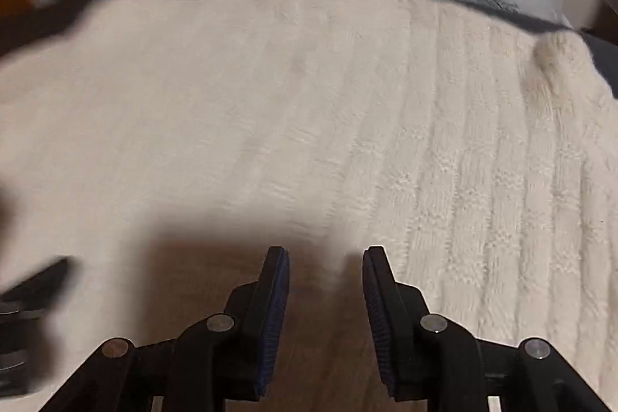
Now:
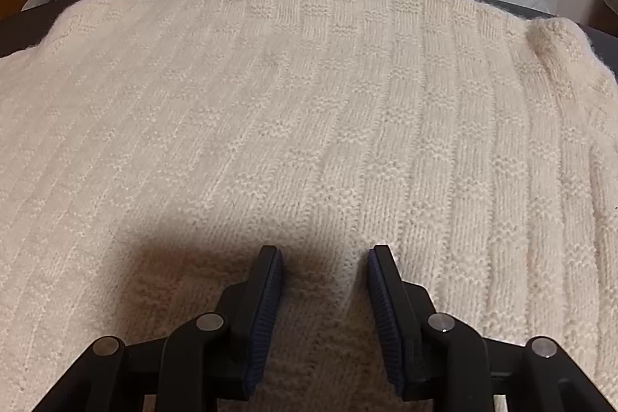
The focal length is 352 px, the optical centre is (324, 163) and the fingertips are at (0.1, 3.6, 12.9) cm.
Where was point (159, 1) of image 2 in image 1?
[189, 3]
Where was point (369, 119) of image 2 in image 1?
[386, 132]
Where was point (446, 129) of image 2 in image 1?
[453, 143]
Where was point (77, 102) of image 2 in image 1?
[115, 98]
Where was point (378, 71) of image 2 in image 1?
[396, 84]
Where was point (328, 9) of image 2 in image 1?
[352, 21]
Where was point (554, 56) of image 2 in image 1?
[557, 71]
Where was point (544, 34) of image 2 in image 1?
[549, 50]
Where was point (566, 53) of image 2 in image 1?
[568, 68]
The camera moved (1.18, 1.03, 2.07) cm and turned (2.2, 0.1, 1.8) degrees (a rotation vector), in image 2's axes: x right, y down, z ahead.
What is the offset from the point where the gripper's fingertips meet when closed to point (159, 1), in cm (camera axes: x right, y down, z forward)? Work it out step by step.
Match in image 1: (189, 3)
Lens distortion: too large to triangulate
Depth by eye ~ 25.5 cm
Right of the camera ~ -14.1 cm
Down from the camera ~ -13.9 cm
From the fingertips = (right, down, depth) - fingertips = (-14.1, -13.9, 25.5) - (0.1, 3.6, 12.9) = (-14.2, -17.5, 12.6) cm
Between the fingers? no
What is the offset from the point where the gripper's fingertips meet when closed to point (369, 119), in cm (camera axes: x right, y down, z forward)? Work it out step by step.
Match in image 1: (386, 132)
Lens distortion: small
Without the rotation = (386, 132) rotated by (-2.2, -0.1, -1.8) degrees = (384, 144)
Shift in y = 144 - 119 = 25 px
Pixels from centre = 144 - 163 = -19 px
Depth = (focal length * move down - pixels from centre * move ahead) / shift = (352 * 1.03 - (-19) * 2.07) / 25 = (362.56 - (-39.33)) / 25 = 401.89 / 25 = 16.1 cm
Right of the camera = (x - centre x) * depth / focal length = (369 - 324) * 16.1 / 352 = 2.1 cm
Down from the camera = (y - centre y) * depth / focal length = (119 - 163) * 16.1 / 352 = -2.0 cm
From the fingertips = (right, down, depth) - fingertips = (2.1, -2.0, 16.1) - (0.1, 3.6, 12.9) = (2.0, -5.6, 3.2) cm
Between the fingers? no
